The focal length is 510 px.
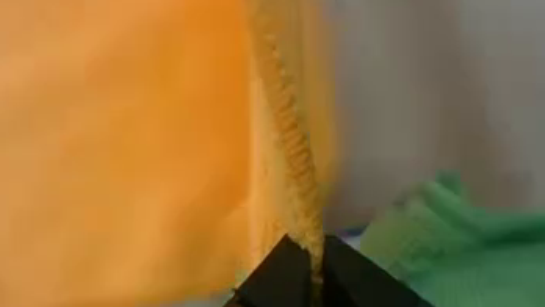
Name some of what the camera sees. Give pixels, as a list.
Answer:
- stitched hem (298, 220)

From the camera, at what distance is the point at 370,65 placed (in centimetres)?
19.5

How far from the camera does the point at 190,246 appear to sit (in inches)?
6.98

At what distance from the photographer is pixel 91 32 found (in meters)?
0.18

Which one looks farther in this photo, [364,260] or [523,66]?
[523,66]

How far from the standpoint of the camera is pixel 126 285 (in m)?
0.17

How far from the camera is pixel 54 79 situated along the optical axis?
180 mm

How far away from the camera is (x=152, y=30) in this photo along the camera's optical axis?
0.603 ft

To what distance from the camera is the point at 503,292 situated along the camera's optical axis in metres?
0.18

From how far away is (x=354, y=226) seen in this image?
18.9 centimetres

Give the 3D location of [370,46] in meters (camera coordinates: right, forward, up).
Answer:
(0.037, 0.196, 0.041)

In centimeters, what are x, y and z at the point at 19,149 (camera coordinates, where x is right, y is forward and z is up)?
(-9.0, 17.8, 0.1)

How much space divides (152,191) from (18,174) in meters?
0.05

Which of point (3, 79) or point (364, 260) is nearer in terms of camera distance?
point (364, 260)

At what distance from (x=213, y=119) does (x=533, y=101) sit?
0.413 ft

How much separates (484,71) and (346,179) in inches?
2.77

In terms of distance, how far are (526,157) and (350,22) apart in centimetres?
8.7

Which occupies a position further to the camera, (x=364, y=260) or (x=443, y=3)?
(x=443, y=3)
